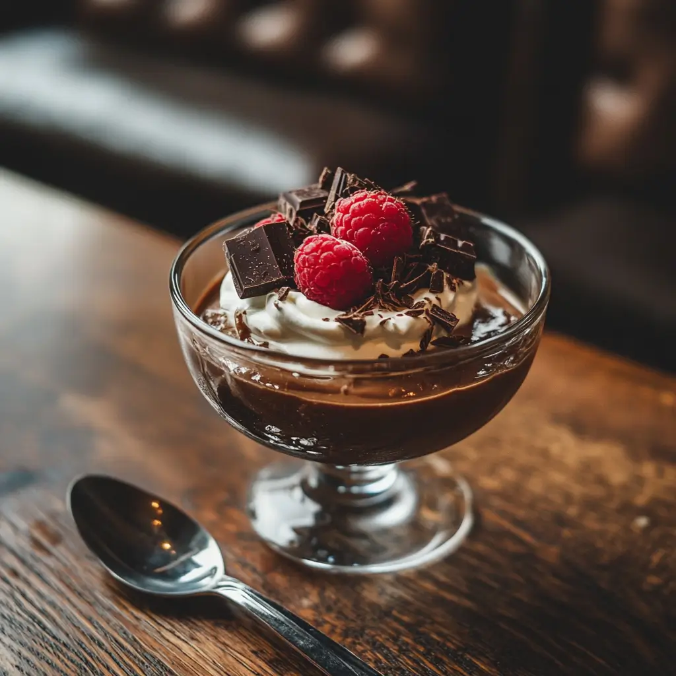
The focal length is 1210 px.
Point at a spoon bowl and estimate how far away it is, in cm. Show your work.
Location: (144, 539)
Opposite edges: (69, 490), (216, 583)
Span in pixels = √((216 - 69)² + (583 - 490)²) = 174 px
Physical span ≈ 4.8 cm
Distance = focal length · physical span / span in pixels = 1210 · 4.8 / 174 = 33.4 cm
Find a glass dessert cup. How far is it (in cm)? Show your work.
Location: (359, 415)
Opposite edges: (221, 415), (507, 401)
Span in pixels = √((507 - 221)² + (415 - 401)²) = 286 px
Physical span ≈ 7.7 cm
Distance = focal length · physical span / span in pixels = 1210 · 7.7 / 286 = 32.6 cm
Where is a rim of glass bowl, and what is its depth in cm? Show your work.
Location: (344, 364)
Opposite edges: (171, 294), (539, 315)
Span in pixels = √((539 - 171)² + (315 - 294)²) = 369 px
Physical span ≈ 9.4 cm
Distance = focal length · physical span / span in pixels = 1210 · 9.4 / 369 = 30.8 cm
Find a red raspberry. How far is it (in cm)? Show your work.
Location: (332, 272)
Opposite edges: (298, 248), (366, 294)
Span in pixels = √((366 - 298)² + (294 - 248)²) = 82 px
Physical span ≈ 2.2 cm
Distance = focal length · physical span / span in pixels = 1210 · 2.2 / 82 = 32.5 cm
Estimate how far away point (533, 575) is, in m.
0.336
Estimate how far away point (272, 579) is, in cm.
33.4
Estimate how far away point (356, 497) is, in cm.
36.6
